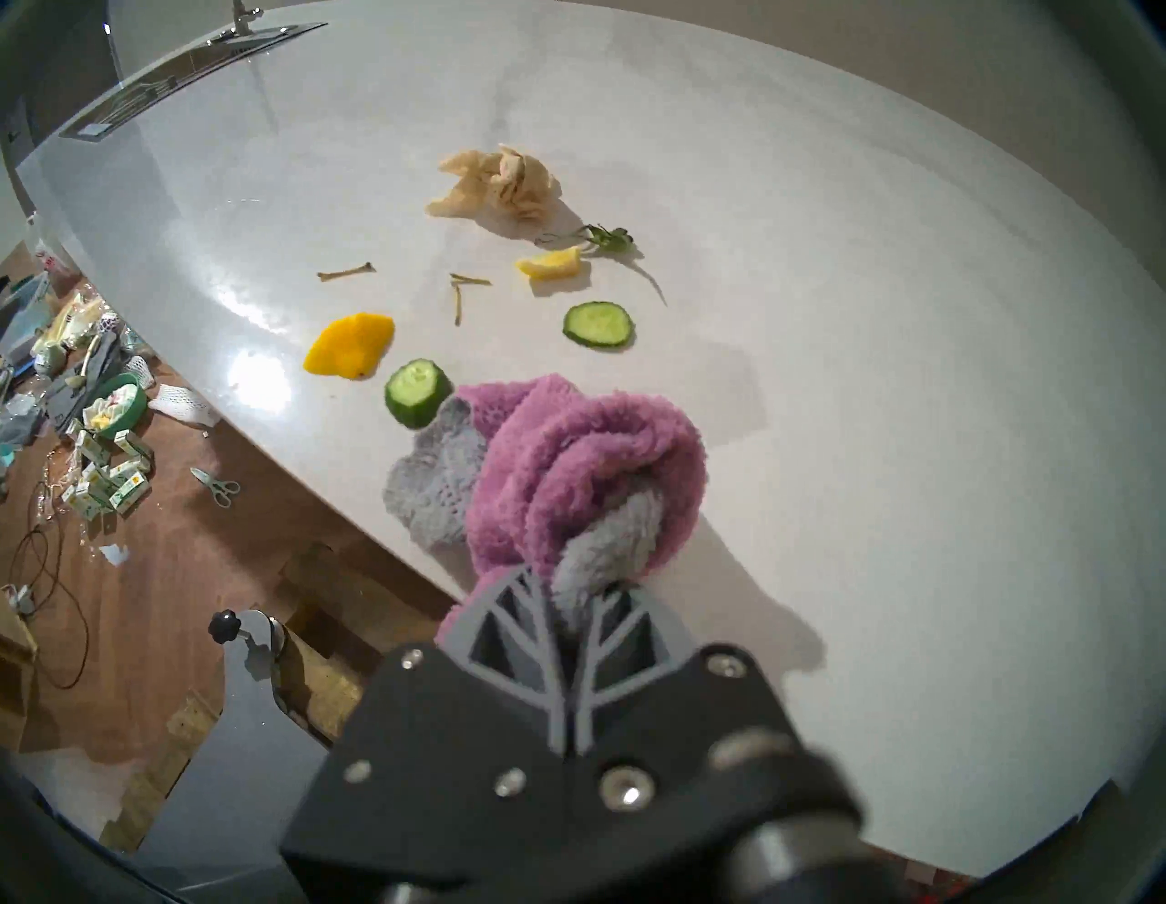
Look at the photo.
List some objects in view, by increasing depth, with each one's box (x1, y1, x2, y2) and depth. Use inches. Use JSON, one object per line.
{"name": "cucumber slice", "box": [384, 359, 454, 429], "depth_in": 6.6}
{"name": "yellow pepper piece", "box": [303, 313, 395, 380], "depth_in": 7.1}
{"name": "cucumber slice", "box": [563, 301, 634, 348], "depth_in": 7.8}
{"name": "yellow pepper piece", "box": [516, 246, 581, 280], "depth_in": 8.4}
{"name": "beige crumpled food scrap", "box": [425, 145, 557, 221], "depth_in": 8.8}
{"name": "scissors", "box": [190, 467, 241, 508], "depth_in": 41.3}

